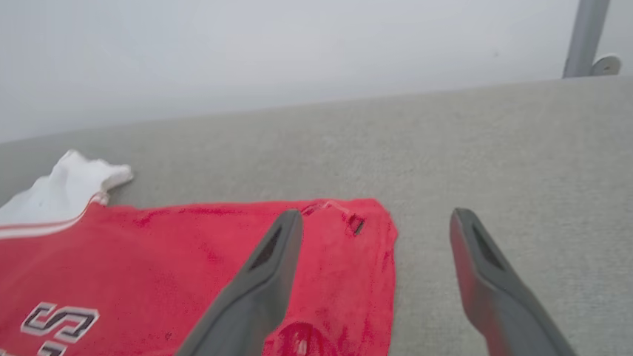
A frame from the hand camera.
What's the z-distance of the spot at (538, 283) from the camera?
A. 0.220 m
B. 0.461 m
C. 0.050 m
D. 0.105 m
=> A
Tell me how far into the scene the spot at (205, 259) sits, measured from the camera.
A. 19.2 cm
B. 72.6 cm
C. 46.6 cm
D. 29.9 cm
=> D
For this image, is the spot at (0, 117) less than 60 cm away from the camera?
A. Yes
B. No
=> B
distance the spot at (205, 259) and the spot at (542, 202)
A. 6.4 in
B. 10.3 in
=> B
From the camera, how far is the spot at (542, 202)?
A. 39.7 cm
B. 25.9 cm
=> B
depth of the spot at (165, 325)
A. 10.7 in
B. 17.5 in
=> A
